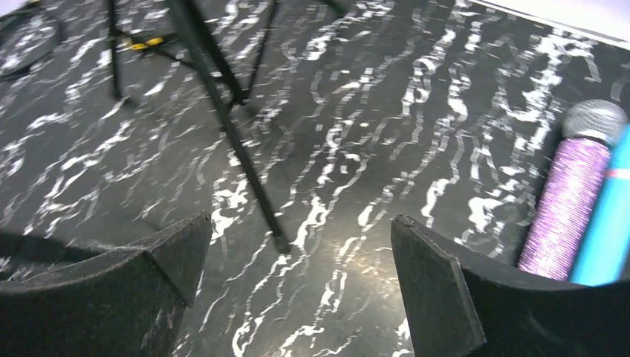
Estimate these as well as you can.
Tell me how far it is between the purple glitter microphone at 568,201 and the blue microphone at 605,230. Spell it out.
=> Four centimetres
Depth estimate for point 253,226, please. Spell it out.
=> Thirty-nine centimetres
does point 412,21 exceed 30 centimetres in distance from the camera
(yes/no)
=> Yes
